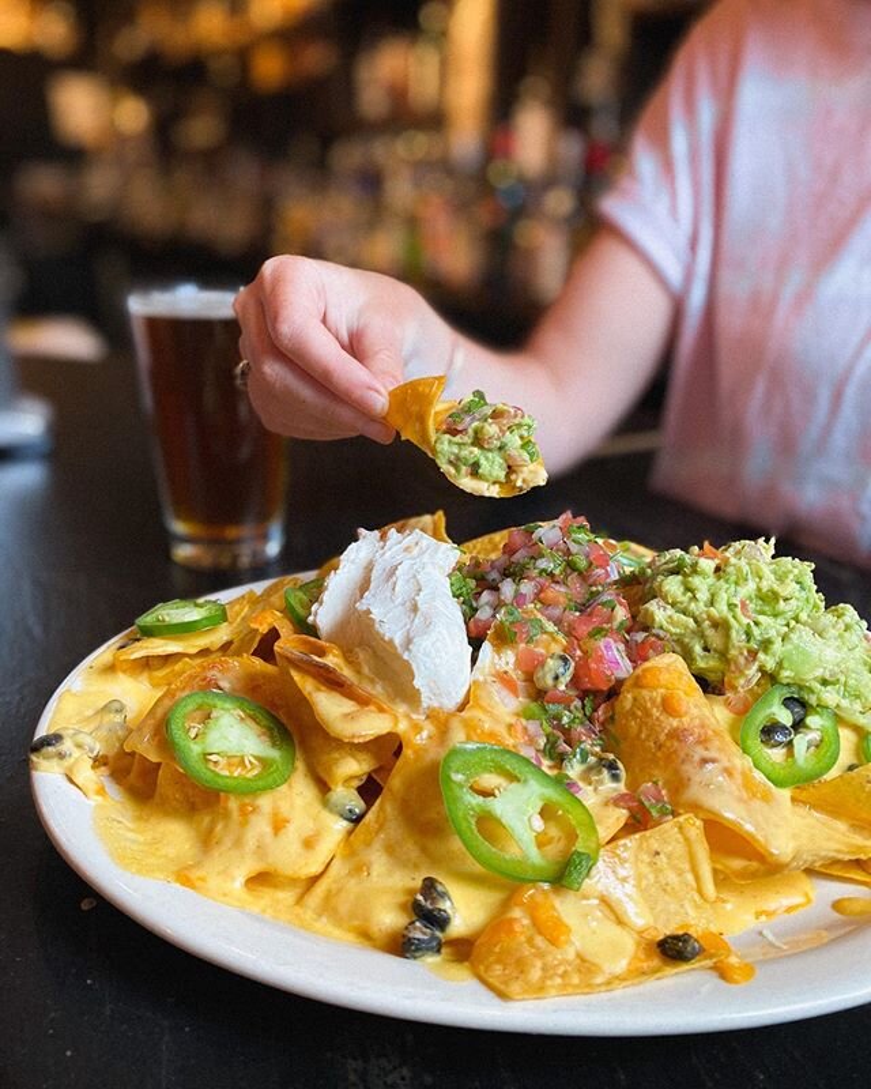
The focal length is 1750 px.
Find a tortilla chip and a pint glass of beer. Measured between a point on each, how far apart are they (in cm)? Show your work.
Tortilla chip: at (604, 919), depth ≈ 51.8 cm
Pint glass of beer: at (207, 432), depth ≈ 84.2 cm
Offset in the image plane ≈ 23.0 cm
Depth offset = 84.2 - 51.8 = 32.4 cm
Total distance = sqrt(offset in the image plane^2 + depth offset^2) = sqrt(23.0^2 + 32.4^2) = 39.7 cm
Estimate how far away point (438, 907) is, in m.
0.52
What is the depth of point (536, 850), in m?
0.52
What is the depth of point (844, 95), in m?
0.97
